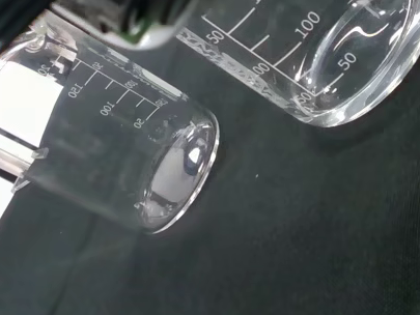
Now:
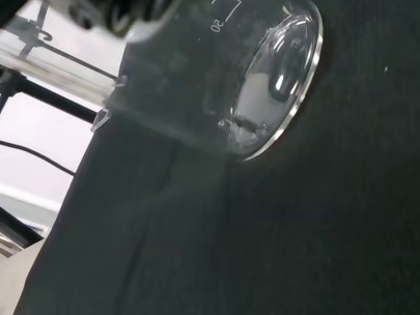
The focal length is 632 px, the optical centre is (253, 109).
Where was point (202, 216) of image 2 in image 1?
[115, 277]
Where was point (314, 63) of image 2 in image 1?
[211, 161]
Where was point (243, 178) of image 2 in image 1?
[150, 248]
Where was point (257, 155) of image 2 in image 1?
[163, 230]
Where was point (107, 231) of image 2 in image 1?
[25, 287]
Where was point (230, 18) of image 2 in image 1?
[150, 118]
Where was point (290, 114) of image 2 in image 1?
[191, 200]
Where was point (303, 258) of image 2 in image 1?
[190, 311]
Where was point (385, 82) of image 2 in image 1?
[256, 185]
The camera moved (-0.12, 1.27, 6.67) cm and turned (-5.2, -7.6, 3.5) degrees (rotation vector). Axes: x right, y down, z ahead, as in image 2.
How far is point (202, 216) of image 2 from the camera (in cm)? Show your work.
In image 1: (115, 277)
Lens distortion: small
Corrected for the turn = (115, 277) rotated by (5.2, 7.6, -3.5) degrees = (211, 220)
Shift in x = 211 - 202 = 9 px, too small to triangulate
Estimated depth ≈ 22.7 cm
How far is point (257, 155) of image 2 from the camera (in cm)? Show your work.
In image 1: (163, 230)
Lens distortion: small
Corrected for the turn = (163, 230) rotated by (5.2, 7.6, -3.5) degrees = (254, 173)
Shift in y = 173 - 155 = 18 px
Pixels from centre = 173 - 109 = 64 px
Depth = (focal length · move down - pixels from centre · move ahead) / shift = (632 · 1.27 - 64 · 6.67) / 18 = (802.64 - 426.88) / 18 = 375.76 / 18 = 20.9 cm
